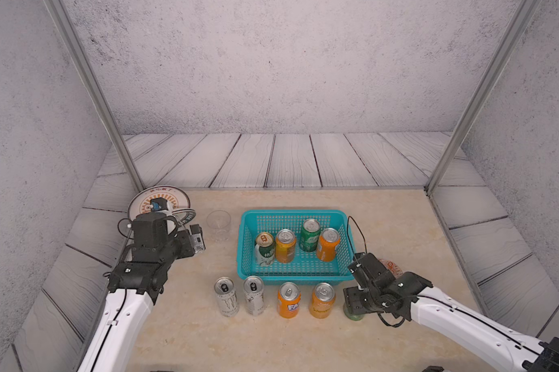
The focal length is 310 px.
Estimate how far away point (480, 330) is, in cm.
47.6
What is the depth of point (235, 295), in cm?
82.5
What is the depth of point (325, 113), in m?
1.017
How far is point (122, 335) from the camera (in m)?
0.454
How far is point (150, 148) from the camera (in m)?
1.125
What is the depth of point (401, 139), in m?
1.098
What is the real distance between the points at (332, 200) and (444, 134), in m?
0.454
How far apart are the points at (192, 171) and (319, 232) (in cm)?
56.8
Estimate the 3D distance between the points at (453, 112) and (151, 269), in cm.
104.8
